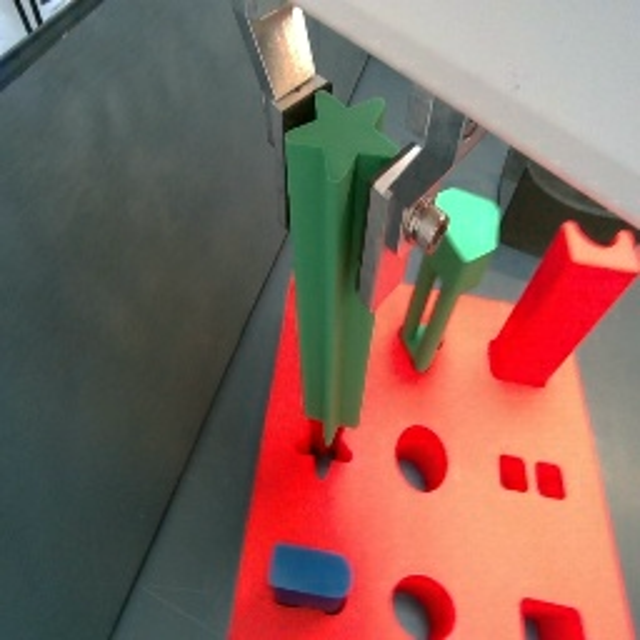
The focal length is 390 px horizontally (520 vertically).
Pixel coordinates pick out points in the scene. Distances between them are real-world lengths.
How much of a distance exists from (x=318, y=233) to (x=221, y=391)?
0.749 ft

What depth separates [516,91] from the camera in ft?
0.209

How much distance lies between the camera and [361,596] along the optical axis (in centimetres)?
22.7

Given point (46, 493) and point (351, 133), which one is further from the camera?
point (46, 493)

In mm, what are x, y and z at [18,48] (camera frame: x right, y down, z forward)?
(-219, -154, 290)

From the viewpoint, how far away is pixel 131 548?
0.265 m

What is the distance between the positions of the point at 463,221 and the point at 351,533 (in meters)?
0.155

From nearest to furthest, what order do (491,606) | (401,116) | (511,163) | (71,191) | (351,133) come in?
(351,133), (491,606), (71,191), (511,163), (401,116)

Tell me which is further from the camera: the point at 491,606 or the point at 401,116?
the point at 401,116

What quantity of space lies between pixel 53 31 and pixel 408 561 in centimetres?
39.6

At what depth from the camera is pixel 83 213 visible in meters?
0.265

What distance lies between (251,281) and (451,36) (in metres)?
0.309

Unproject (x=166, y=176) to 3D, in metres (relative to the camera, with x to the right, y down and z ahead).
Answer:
(-0.117, -0.088, 0.313)

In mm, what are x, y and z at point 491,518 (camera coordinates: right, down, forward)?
(115, 94, 249)

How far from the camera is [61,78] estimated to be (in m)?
0.263

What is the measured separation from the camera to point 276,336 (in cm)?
36.0

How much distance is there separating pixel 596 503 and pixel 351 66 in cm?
46.3

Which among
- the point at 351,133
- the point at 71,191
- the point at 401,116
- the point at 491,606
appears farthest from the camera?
the point at 401,116

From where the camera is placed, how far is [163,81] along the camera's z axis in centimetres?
31.9

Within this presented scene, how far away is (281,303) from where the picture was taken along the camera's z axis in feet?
1.237

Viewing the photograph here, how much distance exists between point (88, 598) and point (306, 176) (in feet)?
0.812

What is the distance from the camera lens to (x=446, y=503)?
252mm

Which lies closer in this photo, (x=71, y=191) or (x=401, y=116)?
(x=71, y=191)
